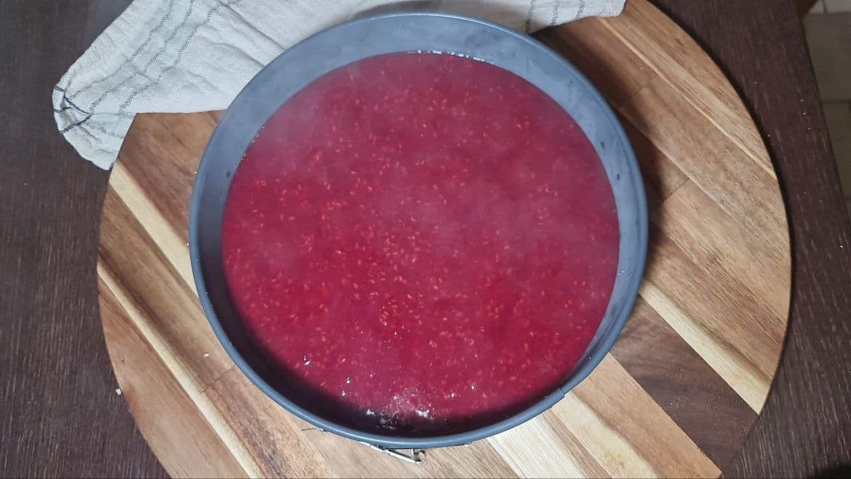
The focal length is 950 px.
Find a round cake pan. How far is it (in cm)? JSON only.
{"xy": [386, 42], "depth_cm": 57.8}
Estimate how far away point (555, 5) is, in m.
0.575
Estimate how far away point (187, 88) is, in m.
0.579
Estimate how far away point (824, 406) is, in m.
0.606
